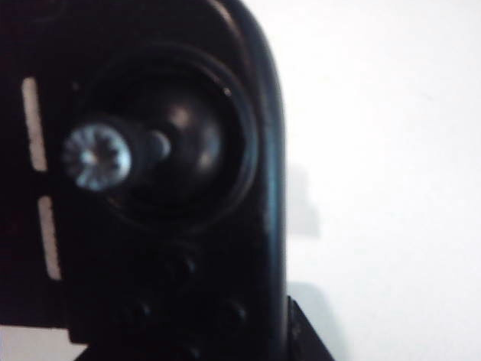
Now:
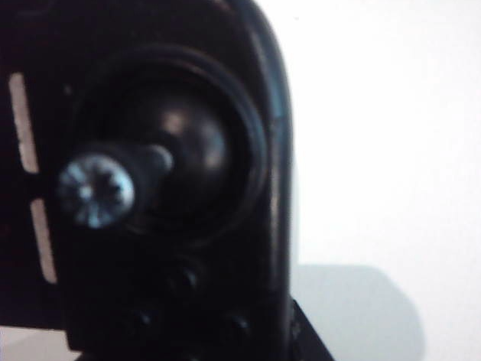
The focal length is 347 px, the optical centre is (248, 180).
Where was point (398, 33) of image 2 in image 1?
out of view
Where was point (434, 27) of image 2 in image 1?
out of view
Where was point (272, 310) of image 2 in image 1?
on the gripper
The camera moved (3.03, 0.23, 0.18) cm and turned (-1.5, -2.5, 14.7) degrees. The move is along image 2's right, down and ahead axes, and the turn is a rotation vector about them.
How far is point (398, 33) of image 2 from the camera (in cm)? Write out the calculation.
Same point in image 1: out of view, so can't triangulate
Estimated depth ≈ 8.3 cm
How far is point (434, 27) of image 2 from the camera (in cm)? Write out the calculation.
Same point in image 1: out of view, so can't triangulate
Estimated depth ≈ 8.1 cm
